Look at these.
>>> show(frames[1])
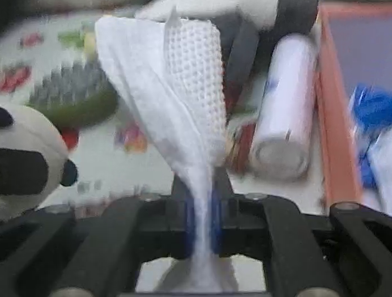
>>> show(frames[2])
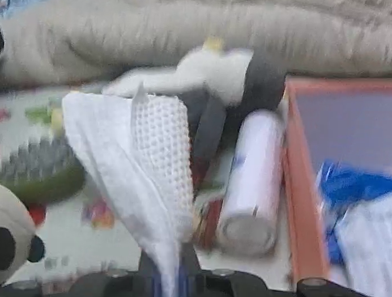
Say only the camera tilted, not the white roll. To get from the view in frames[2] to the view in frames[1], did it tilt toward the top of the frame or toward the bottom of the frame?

Toward the bottom of the frame.

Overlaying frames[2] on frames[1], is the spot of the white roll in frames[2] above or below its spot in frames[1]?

Below.

